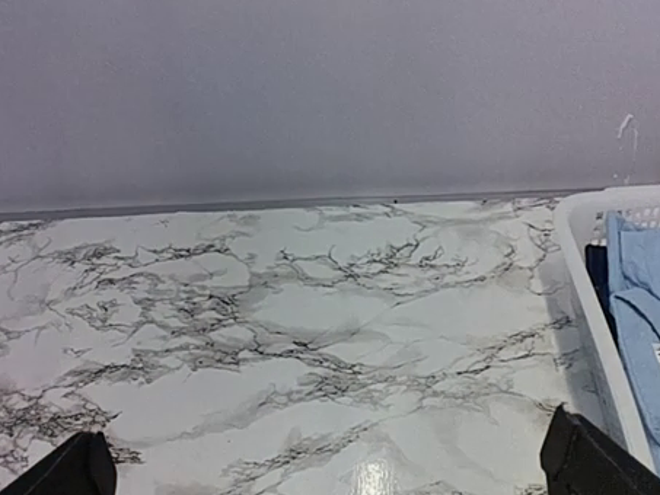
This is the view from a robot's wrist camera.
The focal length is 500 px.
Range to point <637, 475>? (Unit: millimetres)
about 71mm

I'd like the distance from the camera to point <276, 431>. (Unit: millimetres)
about 398mm

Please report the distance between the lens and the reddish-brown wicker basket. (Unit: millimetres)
The camera can't see the reddish-brown wicker basket from here.

